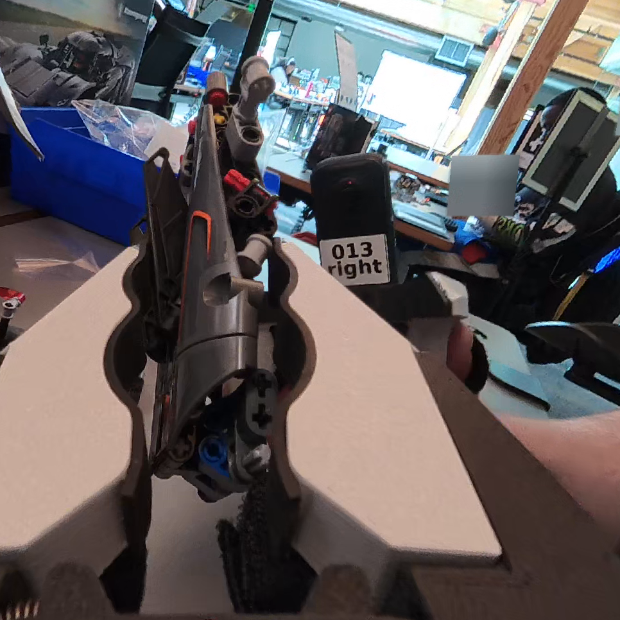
The surface at <419, 310> and the surface at <124, 611> sit about 17.5 centimetres from each other.
Along the camera's viewing axis, the surface at <269, 586> is 14.3 centimetres out.
The vector from the surface at <335, 513> to the surface at <269, 586> has a length of 9.0 centimetres.
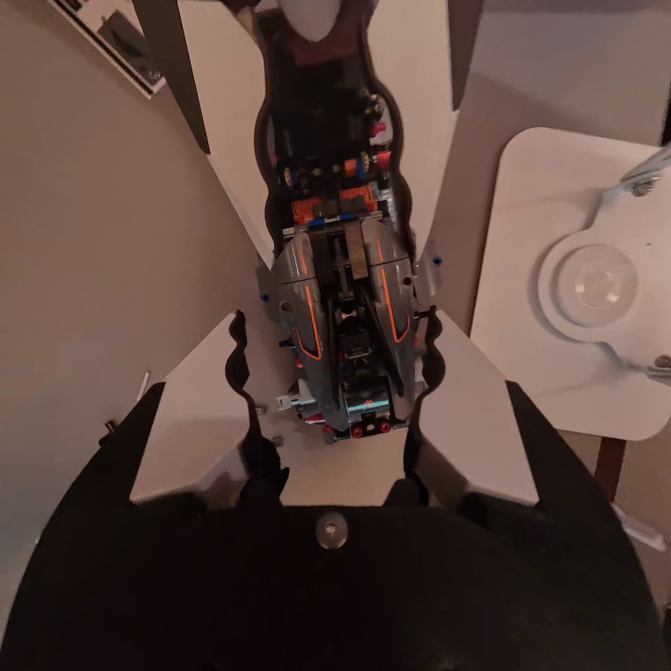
The car near <348, 308> and the surface at <489, 143> sit about 19.0 centimetres from each other.
Along the camera's viewing axis, the surface at <602, 141> is 21.7 centimetres out.
The vector from the surface at <472, 92> to the surface at <656, 135> has a length of 14.8 centimetres.
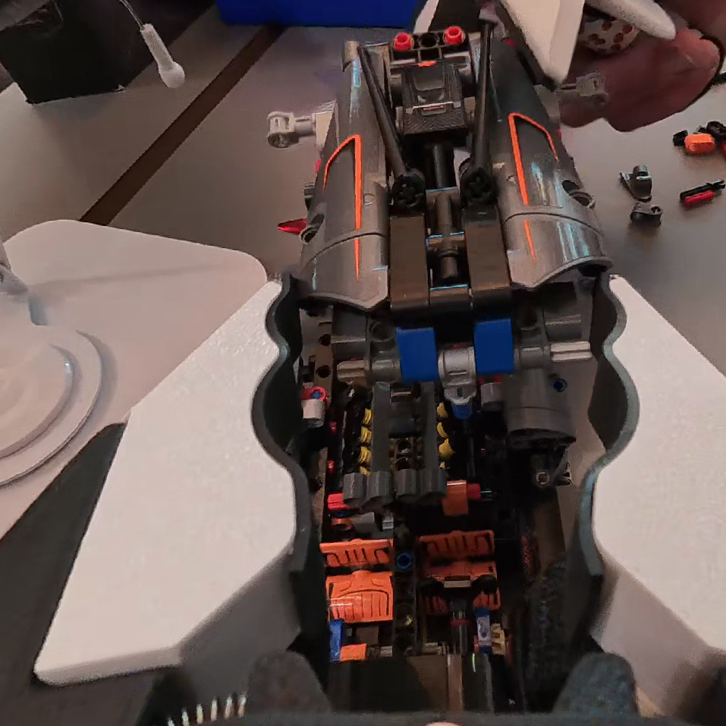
The surface at <385, 136> and the surface at <641, 131> sit about 26.5 centimetres from each other.
Along the camera's viewing axis, the surface at <385, 136> is 14.5 centimetres out.
The vector from the surface at <674, 715> to the surface at <585, 108> has a length of 20.4 centimetres.
